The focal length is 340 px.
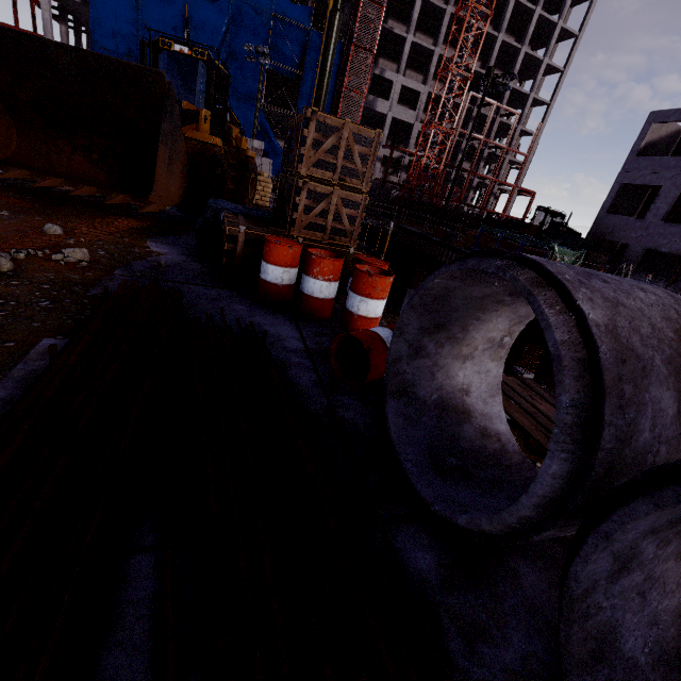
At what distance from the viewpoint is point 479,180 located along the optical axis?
51656mm

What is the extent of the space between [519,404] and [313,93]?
4518cm

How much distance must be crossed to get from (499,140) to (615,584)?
71213 mm

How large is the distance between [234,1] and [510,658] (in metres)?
48.9

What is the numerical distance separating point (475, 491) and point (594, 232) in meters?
33.1

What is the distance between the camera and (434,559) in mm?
1985

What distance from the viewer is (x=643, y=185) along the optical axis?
27.0 meters

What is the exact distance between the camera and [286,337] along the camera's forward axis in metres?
4.17

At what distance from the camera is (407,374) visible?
286 centimetres

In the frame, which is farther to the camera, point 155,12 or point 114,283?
point 155,12

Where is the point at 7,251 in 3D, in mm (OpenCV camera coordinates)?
(-4459, -1192, 4566)

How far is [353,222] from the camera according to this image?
5.91 meters

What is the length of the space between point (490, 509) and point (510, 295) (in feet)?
4.98

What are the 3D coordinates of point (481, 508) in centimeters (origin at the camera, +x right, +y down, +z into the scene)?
(87, 103, 209)

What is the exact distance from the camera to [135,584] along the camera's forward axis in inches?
60.1

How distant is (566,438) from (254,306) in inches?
163

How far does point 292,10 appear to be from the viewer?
35.2 m

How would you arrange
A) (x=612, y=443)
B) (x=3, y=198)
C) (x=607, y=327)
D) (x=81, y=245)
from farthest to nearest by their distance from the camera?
(x=3, y=198) > (x=81, y=245) > (x=607, y=327) > (x=612, y=443)

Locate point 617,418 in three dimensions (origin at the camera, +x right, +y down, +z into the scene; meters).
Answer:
(1.12, 0.32, 1.38)

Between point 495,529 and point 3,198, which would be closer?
point 495,529

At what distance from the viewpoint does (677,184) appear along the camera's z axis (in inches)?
888

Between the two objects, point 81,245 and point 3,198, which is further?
point 3,198

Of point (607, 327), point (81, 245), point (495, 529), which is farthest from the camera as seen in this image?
point (81, 245)
